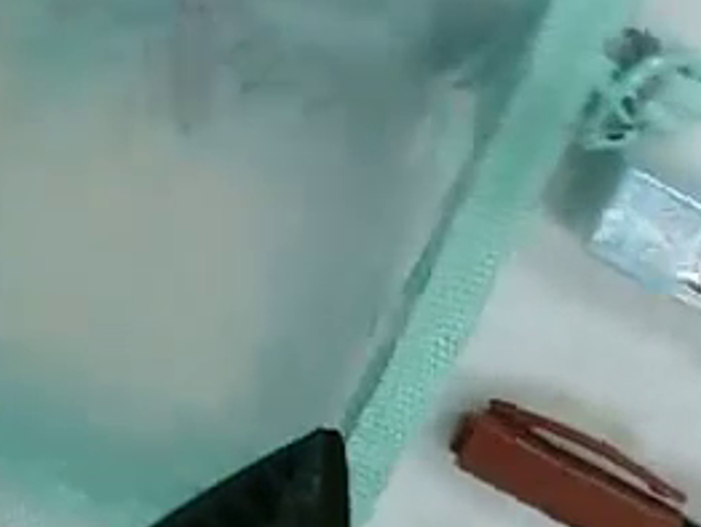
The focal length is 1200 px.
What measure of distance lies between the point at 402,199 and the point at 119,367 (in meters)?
0.057

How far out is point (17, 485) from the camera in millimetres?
214

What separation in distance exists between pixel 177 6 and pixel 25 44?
2.5cm

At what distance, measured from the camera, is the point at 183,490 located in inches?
8.43

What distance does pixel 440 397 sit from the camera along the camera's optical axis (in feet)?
0.692

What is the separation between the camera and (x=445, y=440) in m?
0.212

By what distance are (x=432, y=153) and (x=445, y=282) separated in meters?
0.023

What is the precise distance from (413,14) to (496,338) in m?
0.056

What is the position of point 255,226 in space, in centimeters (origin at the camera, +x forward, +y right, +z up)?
(20.5, -1.6, 0.6)

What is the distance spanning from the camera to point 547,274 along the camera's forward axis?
20.6 centimetres

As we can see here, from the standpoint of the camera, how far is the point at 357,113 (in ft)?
0.661

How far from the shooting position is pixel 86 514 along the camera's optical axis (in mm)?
215

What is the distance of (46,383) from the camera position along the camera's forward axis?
8.30 inches

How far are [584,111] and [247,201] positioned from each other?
58 mm

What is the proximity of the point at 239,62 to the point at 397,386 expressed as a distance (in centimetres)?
5.9

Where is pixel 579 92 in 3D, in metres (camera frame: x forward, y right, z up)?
(0.191, 0.036, 0.027)

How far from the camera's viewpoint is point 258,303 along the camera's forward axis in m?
0.208

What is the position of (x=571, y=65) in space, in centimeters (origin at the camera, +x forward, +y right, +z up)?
(19.0, 3.5, 3.1)
